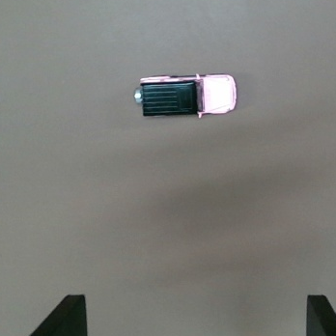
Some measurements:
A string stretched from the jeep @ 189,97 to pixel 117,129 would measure 12.4 cm.
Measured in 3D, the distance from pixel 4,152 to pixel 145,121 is 21.0 cm.
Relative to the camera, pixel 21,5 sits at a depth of 51.0 cm.
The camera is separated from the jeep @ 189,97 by 48.0 cm.
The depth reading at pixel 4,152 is 57.5 cm.
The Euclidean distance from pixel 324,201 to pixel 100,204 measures 33.8 cm.
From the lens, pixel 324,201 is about 54.2 cm away.
